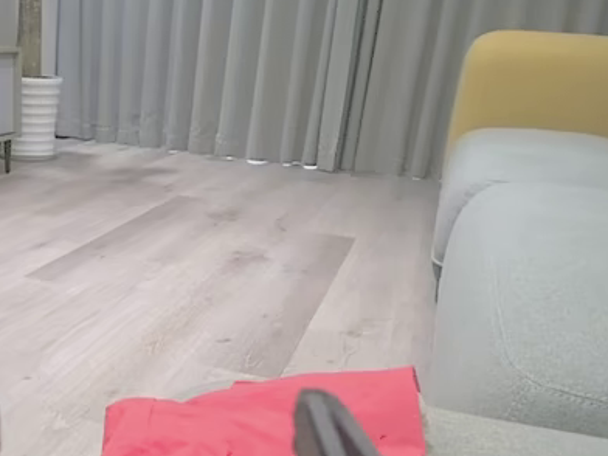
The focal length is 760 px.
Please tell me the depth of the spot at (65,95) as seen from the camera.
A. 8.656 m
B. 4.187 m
B.
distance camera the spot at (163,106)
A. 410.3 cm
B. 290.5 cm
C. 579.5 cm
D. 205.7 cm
A.
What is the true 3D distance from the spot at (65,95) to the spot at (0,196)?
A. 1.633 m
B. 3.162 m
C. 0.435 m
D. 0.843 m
A.
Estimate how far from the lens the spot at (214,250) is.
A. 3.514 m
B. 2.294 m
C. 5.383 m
B.
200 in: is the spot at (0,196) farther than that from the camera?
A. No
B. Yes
A.
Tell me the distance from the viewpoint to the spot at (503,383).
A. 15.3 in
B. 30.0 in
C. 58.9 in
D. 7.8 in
B.
